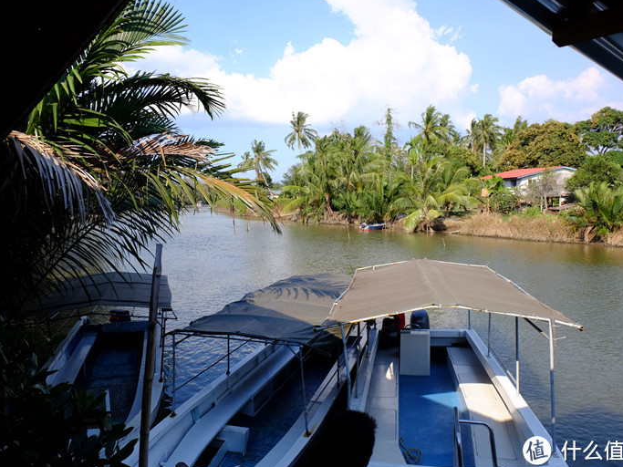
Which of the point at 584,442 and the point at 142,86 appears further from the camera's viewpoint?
the point at 584,442

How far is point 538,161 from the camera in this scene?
45.0m

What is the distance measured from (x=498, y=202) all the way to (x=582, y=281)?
1780 centimetres

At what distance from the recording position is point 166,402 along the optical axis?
28.4 feet

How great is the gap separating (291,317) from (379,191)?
33.4m

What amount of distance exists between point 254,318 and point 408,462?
259 cm

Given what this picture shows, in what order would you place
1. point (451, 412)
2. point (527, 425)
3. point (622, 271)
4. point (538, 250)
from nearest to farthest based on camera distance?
1. point (527, 425)
2. point (451, 412)
3. point (622, 271)
4. point (538, 250)

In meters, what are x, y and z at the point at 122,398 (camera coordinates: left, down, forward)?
(3.05, 2.66, 7.58)

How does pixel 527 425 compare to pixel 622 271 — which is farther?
pixel 622 271

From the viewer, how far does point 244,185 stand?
500 cm

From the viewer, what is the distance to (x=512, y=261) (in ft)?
70.7

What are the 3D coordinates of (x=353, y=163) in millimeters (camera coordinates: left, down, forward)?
(-3813, -6329, 42438)

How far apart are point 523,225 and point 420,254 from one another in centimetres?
987

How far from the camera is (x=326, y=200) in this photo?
4480cm

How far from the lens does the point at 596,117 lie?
156 feet

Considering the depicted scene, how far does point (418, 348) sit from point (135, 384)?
15.9ft

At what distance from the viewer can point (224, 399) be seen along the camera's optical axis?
642 centimetres

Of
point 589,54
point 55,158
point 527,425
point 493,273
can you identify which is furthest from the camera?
point 493,273

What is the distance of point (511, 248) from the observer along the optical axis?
25812 mm

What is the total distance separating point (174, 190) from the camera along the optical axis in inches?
189

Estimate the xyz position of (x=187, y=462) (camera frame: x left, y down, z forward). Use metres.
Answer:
(1.31, 2.43, 4.98)

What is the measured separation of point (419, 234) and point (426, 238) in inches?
107

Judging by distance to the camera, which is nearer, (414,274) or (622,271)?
(414,274)
